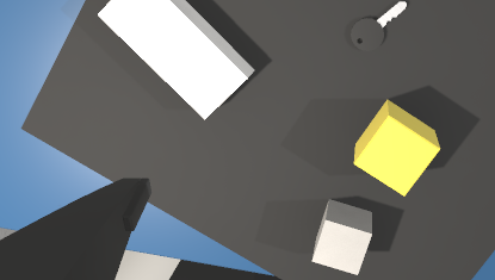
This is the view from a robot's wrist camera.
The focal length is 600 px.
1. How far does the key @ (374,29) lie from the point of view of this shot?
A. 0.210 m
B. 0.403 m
B. 0.403 m
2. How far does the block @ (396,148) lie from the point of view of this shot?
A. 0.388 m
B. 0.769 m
A. 0.388 m
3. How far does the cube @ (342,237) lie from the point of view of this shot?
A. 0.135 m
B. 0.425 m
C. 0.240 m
B. 0.425 m
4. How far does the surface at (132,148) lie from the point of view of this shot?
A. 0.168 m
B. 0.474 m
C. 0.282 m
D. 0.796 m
B. 0.474 m
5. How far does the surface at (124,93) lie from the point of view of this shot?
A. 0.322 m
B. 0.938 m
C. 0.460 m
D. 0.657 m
C. 0.460 m
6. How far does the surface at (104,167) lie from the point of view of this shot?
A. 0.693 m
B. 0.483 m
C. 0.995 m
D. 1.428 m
B. 0.483 m
